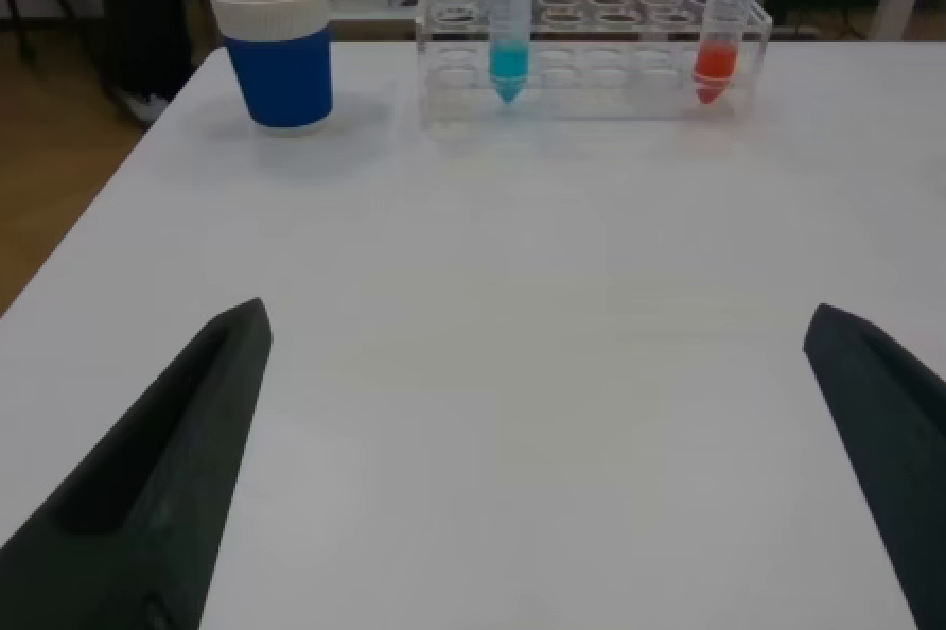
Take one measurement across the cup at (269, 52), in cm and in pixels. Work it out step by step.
True size: about 6.4 cm
Edges: (230, 54), (329, 50)
Size in the image = sqrt((329 - 230)^2 + (54 - 50)^2) = 99 px
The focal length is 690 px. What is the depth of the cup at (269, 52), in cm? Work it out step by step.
Depth = focal length * true size / size in the image = 690 * 6.4 / 99 = 44.6 cm
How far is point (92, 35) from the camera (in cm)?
269.3
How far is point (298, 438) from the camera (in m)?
0.286
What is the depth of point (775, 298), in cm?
35.5
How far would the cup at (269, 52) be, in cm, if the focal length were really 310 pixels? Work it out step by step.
Depth = focal length * true size / size in the image = 310 * 6.4 / 99 = 20.0 cm
